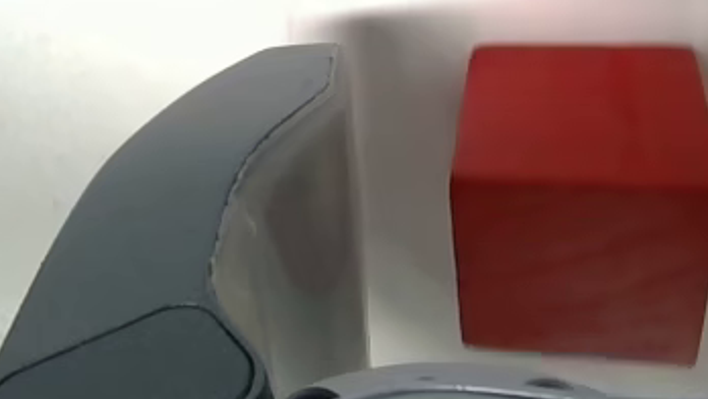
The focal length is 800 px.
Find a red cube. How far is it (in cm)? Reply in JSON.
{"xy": [586, 180], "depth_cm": 11.6}
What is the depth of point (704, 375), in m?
0.188
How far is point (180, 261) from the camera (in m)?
0.081
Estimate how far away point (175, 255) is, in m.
0.082
